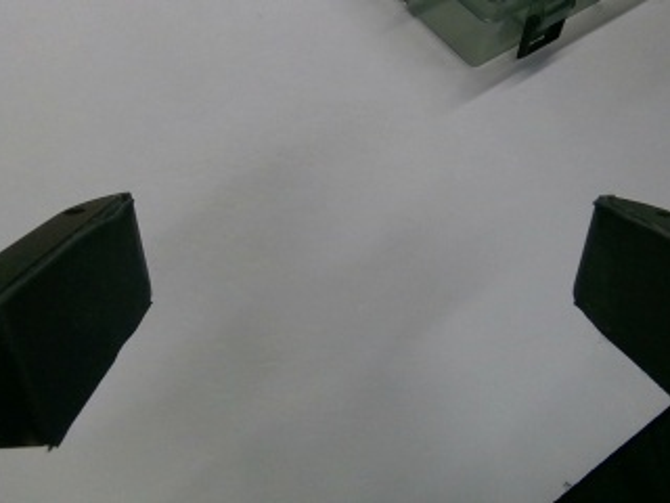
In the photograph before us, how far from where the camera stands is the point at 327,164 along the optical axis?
0.734ft

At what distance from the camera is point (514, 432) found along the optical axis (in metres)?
0.172

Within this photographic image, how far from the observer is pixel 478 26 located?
227 mm

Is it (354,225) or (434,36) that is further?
(434,36)

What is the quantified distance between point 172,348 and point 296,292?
56 mm

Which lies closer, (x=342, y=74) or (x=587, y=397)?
(x=587, y=397)

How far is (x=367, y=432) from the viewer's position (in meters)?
0.173

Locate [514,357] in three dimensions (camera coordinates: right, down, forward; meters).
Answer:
(0.073, 0.043, 0.184)

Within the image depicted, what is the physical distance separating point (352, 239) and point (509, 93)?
0.120 metres

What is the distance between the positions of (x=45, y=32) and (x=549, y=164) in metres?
0.291

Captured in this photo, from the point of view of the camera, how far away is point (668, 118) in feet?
0.758

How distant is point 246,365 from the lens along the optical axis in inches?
7.24

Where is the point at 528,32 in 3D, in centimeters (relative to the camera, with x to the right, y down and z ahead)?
(9.9, -11.1, 23.0)

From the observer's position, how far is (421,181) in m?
0.219

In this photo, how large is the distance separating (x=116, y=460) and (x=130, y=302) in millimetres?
113

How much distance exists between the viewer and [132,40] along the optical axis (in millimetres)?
261

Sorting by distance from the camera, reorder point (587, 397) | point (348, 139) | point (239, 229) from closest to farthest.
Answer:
point (587, 397) → point (239, 229) → point (348, 139)
